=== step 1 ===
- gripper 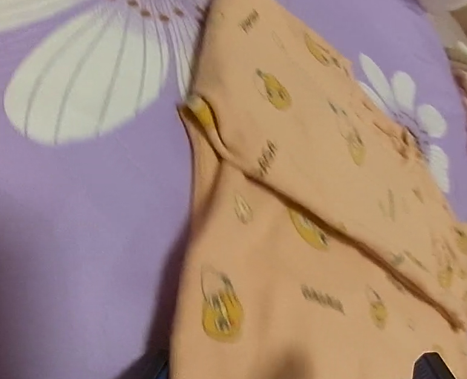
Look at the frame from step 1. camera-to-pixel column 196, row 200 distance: 142 mm
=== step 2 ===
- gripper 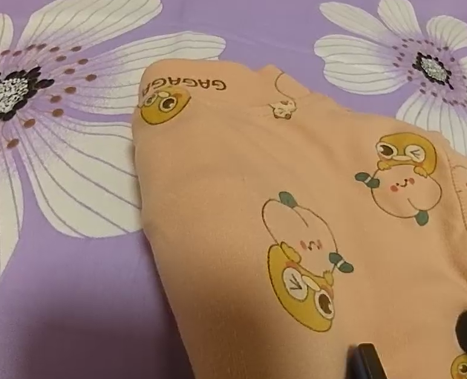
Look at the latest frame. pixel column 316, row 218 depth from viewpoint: 124 mm
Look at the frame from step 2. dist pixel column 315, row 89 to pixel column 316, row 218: 127 mm
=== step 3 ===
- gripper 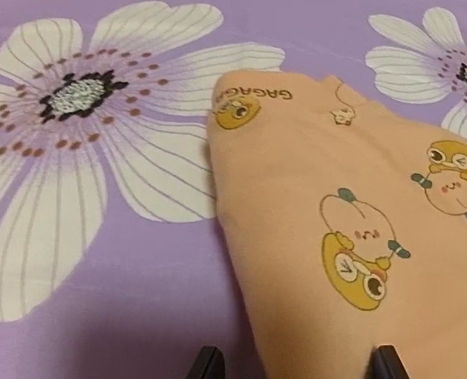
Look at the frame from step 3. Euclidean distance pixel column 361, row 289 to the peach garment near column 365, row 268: 9 mm
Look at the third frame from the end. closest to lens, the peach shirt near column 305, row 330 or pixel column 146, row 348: Pixel column 146, row 348
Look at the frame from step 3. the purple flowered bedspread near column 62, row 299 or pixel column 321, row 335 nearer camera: Pixel column 321, row 335
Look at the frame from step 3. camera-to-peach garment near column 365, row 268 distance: 118 mm
